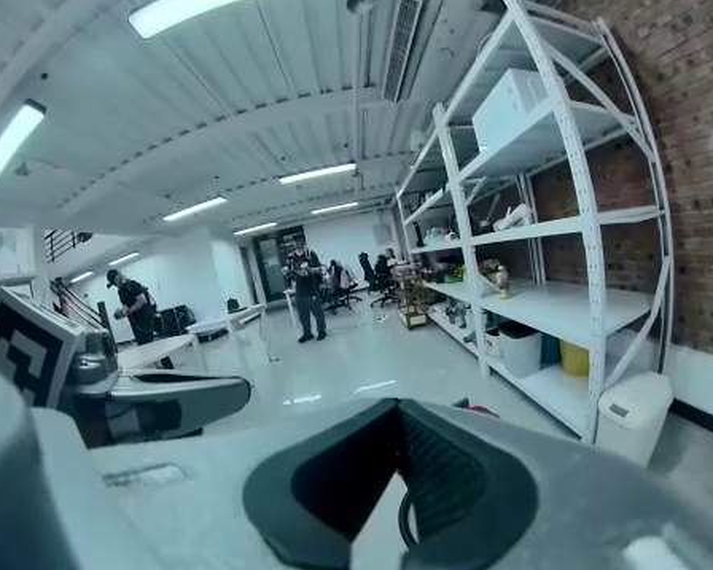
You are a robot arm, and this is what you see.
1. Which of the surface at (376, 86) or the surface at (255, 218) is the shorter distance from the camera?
surface at (376, 86)
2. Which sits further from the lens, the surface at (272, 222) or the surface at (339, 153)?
surface at (272, 222)
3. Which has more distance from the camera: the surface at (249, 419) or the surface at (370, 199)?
surface at (370, 199)
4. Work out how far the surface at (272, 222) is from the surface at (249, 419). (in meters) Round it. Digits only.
4.2
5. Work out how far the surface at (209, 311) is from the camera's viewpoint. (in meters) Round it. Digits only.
5.3
